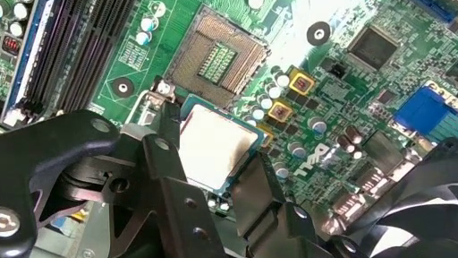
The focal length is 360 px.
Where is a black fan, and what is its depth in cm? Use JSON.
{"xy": [428, 253], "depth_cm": 14.1}
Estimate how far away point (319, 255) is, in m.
0.10
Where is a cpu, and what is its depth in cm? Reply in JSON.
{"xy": [219, 146], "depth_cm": 15.2}
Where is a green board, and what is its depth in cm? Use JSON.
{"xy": [347, 108], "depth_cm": 20.1}
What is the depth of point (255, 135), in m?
0.15
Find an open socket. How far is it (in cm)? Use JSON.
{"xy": [217, 55], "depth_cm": 18.2}
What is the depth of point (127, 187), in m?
0.11
